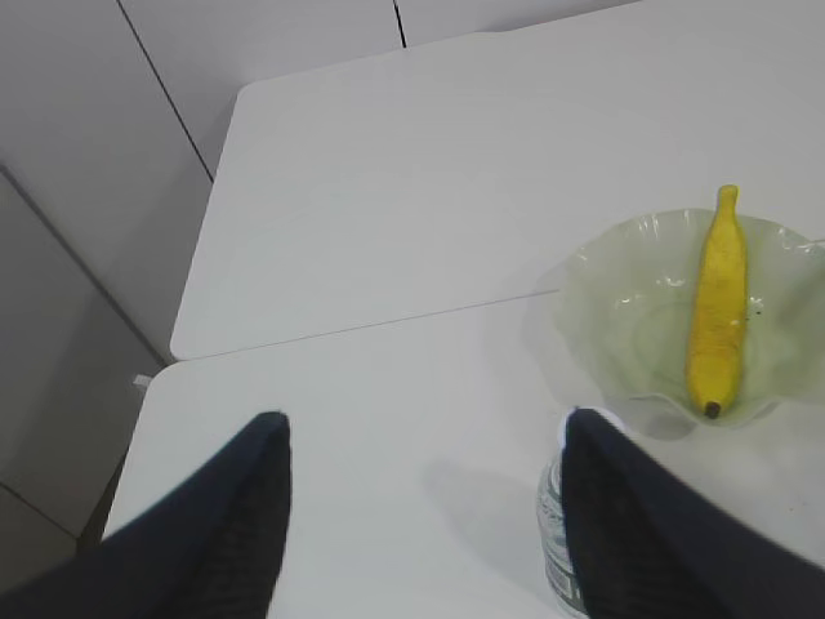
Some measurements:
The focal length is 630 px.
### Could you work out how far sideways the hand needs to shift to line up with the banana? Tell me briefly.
Probably 229 mm right.

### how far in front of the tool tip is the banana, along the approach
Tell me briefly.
353 mm in the pointing direction.

